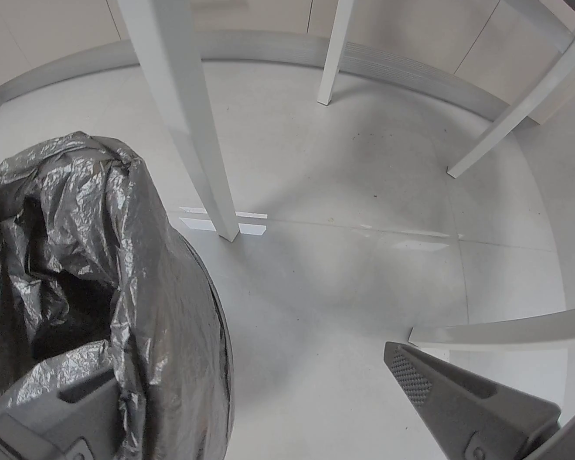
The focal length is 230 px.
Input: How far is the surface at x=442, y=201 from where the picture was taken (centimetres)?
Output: 40.7 cm
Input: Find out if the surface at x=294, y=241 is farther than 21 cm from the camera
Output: Yes
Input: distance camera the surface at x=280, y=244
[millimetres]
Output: 342 mm
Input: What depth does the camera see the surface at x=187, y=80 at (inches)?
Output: 4.1 in
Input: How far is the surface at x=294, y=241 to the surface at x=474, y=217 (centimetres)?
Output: 39.9 cm
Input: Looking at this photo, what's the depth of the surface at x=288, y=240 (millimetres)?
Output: 346 mm
